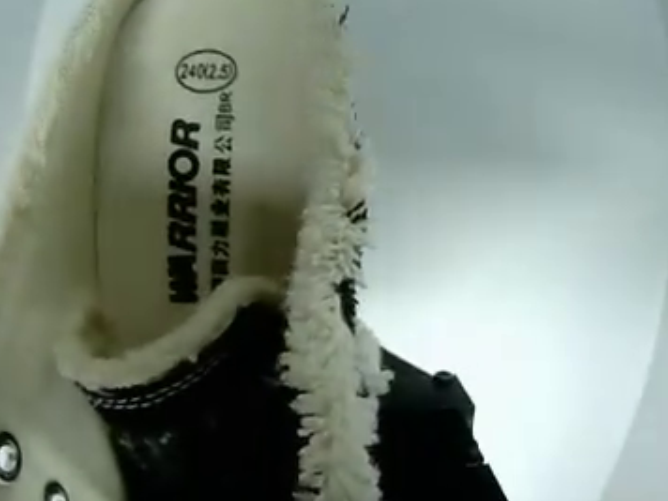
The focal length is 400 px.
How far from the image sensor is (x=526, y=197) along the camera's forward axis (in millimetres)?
130

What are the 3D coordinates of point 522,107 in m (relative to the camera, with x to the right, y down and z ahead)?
(0.068, -0.049, 0.124)

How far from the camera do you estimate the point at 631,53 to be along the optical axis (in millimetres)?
125

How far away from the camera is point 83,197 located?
10.8cm

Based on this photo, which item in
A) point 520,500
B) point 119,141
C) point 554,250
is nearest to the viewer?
point 119,141

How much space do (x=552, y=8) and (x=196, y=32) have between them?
135 mm

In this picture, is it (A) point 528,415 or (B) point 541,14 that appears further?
(A) point 528,415

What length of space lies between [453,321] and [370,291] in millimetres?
33

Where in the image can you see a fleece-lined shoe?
(10, 357)

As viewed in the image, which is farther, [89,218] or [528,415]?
[528,415]

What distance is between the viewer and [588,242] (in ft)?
0.448

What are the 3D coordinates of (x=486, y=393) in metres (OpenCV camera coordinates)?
(0.060, 0.058, 0.143)

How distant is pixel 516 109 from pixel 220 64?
10.2 centimetres

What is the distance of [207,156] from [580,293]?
5.89 inches

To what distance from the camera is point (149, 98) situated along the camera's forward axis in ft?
0.361

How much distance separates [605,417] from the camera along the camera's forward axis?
15.8 centimetres

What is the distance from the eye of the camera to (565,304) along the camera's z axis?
14.0cm

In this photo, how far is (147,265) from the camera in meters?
0.115

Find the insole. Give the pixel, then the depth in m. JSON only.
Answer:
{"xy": [169, 169], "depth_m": 0.113}
